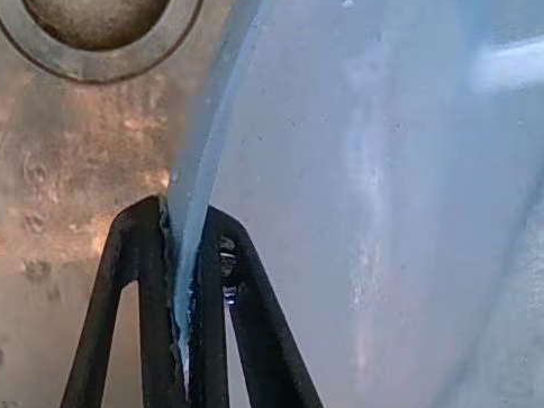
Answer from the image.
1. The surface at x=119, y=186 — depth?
The surface at x=119, y=186 sits about 39.6 cm away.
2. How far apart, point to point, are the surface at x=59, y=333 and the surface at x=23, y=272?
~4.1 cm
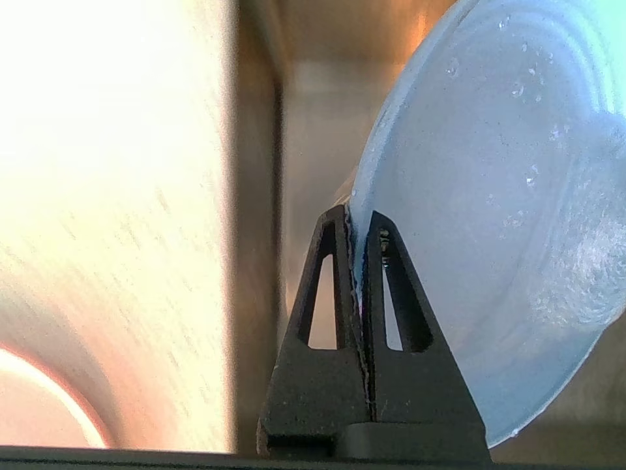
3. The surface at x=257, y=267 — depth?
The surface at x=257, y=267 sits about 36.1 cm away.
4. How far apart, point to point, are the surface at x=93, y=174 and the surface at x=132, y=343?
~10.2 cm
